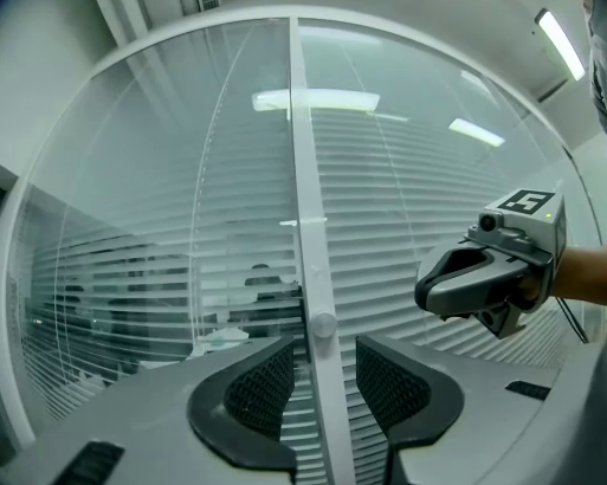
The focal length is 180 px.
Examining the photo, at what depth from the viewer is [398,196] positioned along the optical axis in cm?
27.0

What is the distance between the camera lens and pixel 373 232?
0.828 feet

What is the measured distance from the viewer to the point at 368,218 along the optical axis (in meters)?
0.258

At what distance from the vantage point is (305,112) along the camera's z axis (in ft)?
0.851

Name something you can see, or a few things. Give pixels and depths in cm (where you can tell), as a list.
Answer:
- knob [322, 327]
- post [302, 163]: 22.9 cm

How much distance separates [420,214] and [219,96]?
1.511 ft

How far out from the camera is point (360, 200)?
0.869 ft

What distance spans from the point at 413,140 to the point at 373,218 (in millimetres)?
218

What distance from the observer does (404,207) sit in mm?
266

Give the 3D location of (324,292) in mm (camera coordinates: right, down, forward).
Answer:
(23, 55, 188)

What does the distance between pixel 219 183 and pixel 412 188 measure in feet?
1.040

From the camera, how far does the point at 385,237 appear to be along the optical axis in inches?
9.91

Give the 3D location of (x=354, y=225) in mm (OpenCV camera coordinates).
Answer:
(74, -26, 254)

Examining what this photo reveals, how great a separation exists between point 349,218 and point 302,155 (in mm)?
111

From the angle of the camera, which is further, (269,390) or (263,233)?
(263,233)

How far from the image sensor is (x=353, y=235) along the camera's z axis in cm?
25.0

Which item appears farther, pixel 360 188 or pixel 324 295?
pixel 360 188
